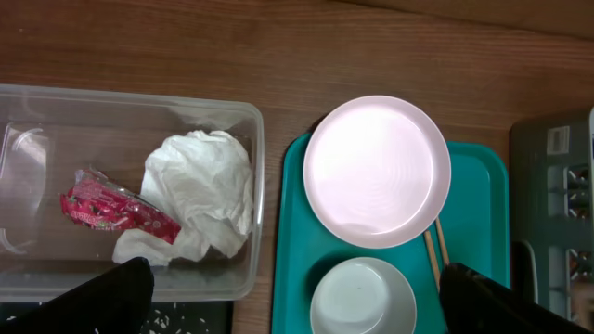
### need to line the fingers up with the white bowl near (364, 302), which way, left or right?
right

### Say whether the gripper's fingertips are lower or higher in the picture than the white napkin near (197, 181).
lower

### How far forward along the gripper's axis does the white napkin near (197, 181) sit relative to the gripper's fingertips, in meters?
about 0.235 m

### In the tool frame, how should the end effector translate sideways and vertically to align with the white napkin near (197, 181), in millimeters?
116 mm to the left, 94 mm down

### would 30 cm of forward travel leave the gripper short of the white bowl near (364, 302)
no

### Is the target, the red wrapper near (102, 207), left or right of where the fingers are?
left

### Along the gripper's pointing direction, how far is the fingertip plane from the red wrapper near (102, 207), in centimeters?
about 20.3 cm

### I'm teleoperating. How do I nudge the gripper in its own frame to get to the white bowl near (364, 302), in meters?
0.082 m to the right, 0.241 m down, 0.190 m forward

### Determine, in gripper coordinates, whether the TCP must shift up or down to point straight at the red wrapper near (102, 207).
down

